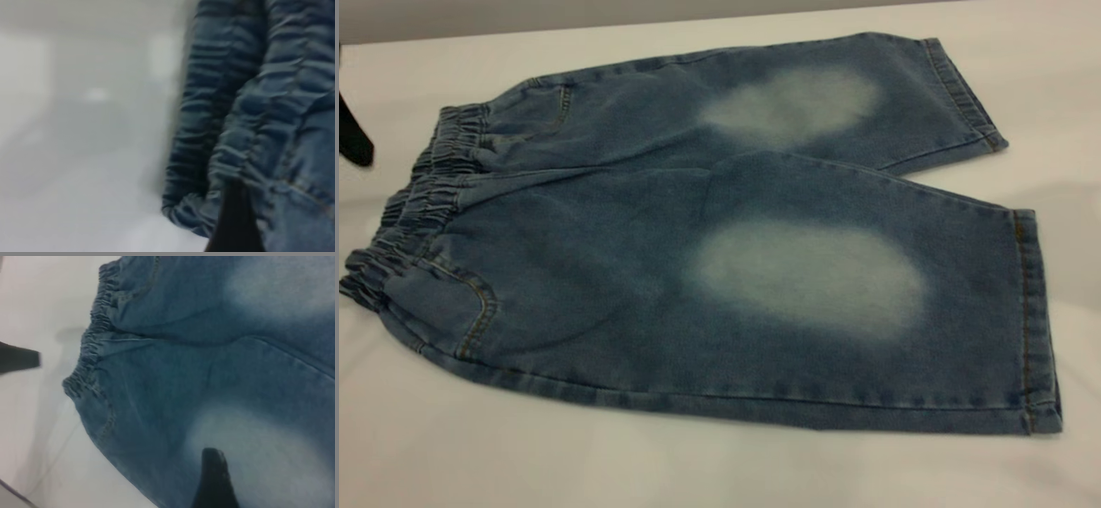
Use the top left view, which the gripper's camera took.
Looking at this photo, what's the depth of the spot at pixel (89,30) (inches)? Around 8.5 in.
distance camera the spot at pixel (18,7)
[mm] 207 mm or so.
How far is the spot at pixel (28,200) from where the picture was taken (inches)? The spot at pixel (28,200) sits about 8.8 in away.
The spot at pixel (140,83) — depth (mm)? The depth is 225 mm.
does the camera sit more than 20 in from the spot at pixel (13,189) no
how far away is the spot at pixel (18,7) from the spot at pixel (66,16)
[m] approx 0.024 m
